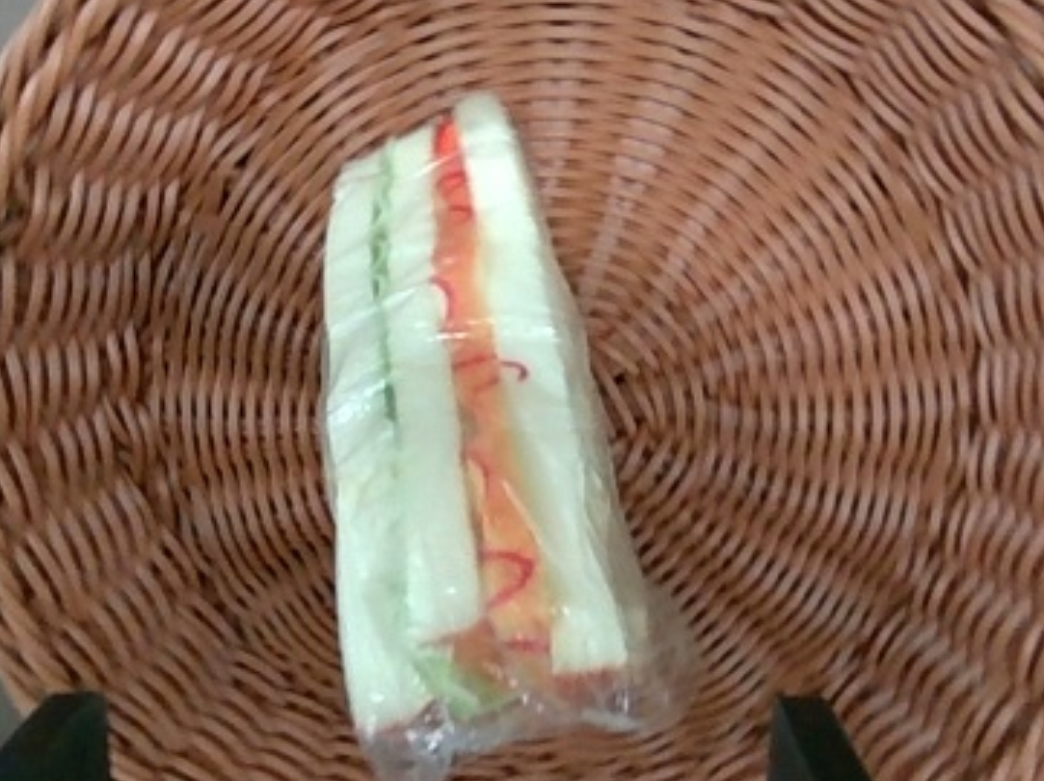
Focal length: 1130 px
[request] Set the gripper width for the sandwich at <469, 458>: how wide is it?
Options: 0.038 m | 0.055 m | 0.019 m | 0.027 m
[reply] 0.055 m
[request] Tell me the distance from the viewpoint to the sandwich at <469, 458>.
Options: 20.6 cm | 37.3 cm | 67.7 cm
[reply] 20.6 cm
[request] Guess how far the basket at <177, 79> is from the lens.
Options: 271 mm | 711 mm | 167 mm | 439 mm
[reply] 271 mm
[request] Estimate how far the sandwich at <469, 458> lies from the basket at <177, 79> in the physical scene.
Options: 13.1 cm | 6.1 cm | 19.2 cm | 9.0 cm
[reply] 13.1 cm
